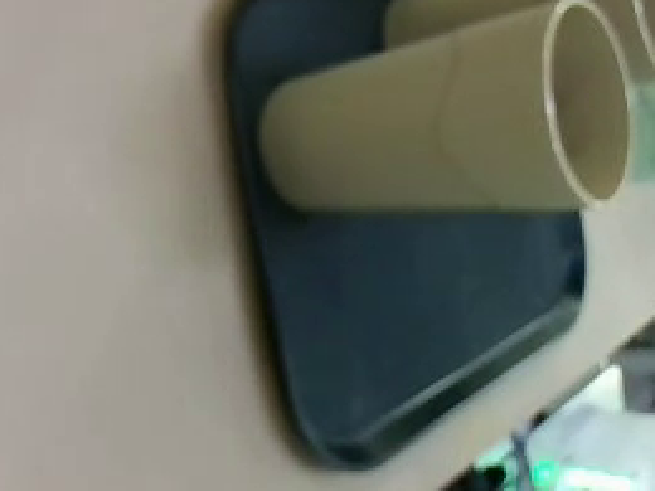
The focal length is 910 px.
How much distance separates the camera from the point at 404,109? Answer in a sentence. It's roughly 37.1 cm from the lens.
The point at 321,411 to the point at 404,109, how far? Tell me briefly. Looks like 16.6 cm.
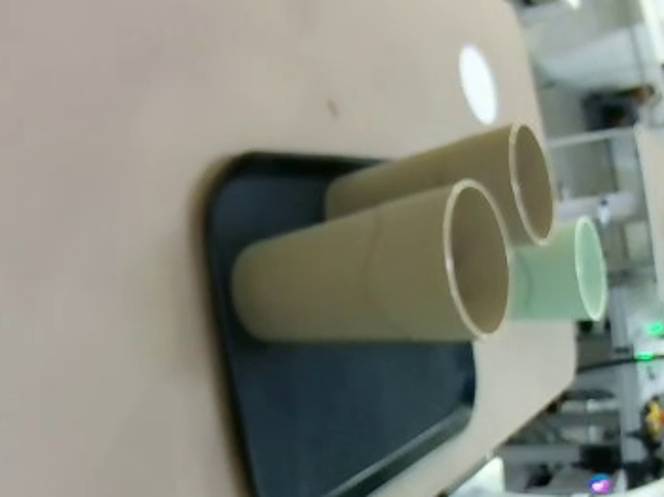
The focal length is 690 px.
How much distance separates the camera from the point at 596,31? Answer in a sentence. It's roughly 362.3 cm from the lens.
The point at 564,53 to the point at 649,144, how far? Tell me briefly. Looks like 178.6 cm.
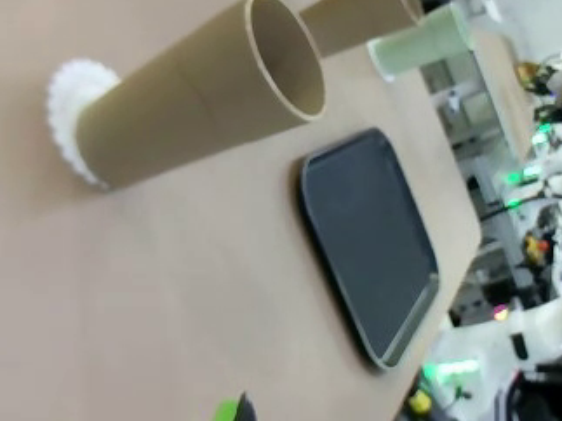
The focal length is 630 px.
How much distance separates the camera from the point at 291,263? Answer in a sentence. It's roughly 62.1 cm from the lens.
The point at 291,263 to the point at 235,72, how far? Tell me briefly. Looks like 30.8 cm.
